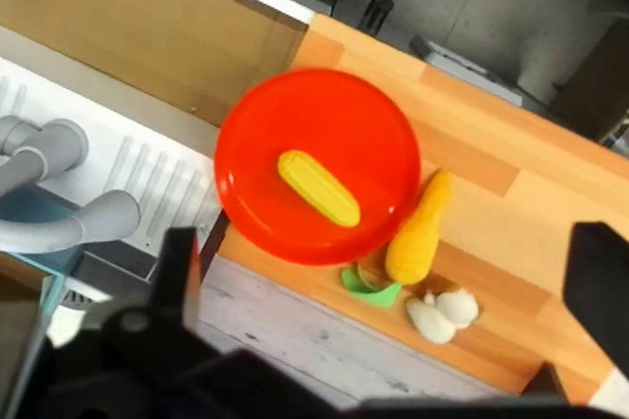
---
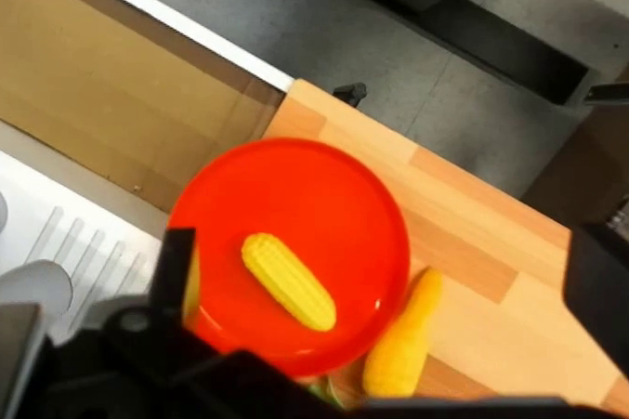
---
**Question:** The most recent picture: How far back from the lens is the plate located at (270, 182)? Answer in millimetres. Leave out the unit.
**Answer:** 522

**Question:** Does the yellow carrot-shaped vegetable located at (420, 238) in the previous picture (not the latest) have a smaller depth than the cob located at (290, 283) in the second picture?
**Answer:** nope

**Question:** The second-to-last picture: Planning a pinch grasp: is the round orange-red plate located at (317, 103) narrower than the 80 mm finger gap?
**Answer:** nope

